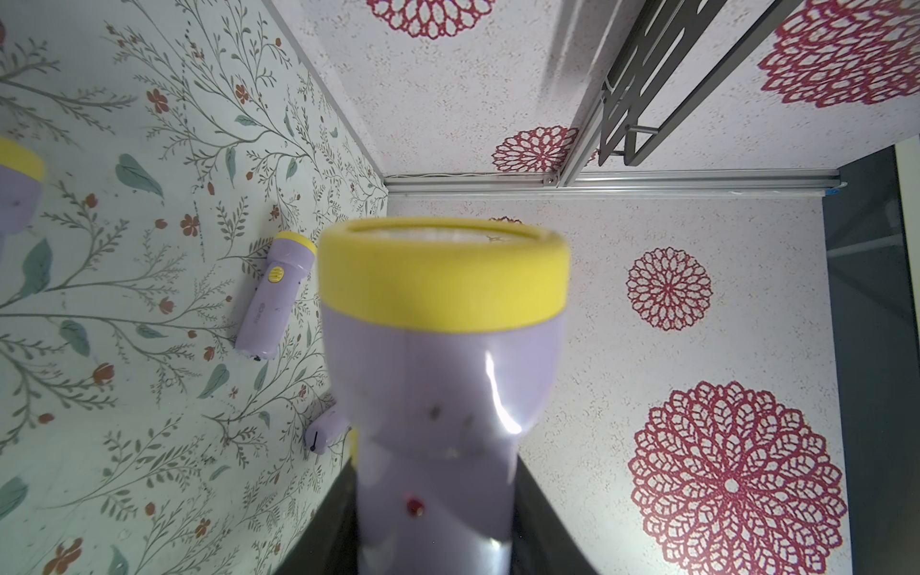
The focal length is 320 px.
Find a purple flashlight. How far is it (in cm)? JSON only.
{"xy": [292, 252], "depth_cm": 32.1}
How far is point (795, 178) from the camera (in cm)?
63.1
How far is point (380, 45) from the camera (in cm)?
41.1
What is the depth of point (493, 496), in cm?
6.9
